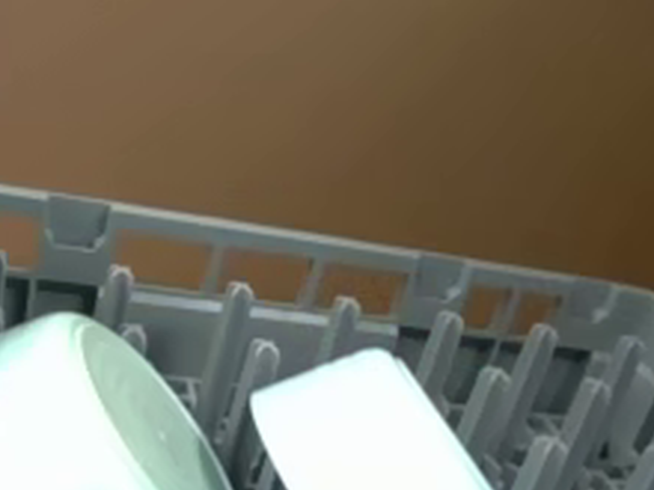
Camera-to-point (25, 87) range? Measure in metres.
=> The camera is 0.576 metres from point (25, 87).
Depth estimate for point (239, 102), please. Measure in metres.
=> Around 0.608 metres.
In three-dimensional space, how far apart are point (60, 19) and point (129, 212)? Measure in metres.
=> About 0.182 metres apart.
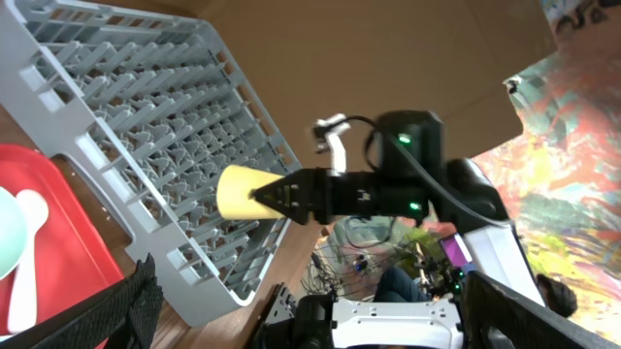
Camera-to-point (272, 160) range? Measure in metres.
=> The camera is 0.861 metres from point (272, 160).
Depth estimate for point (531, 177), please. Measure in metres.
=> Around 3.219 metres.
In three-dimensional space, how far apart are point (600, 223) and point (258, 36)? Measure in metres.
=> About 3.804 metres apart.
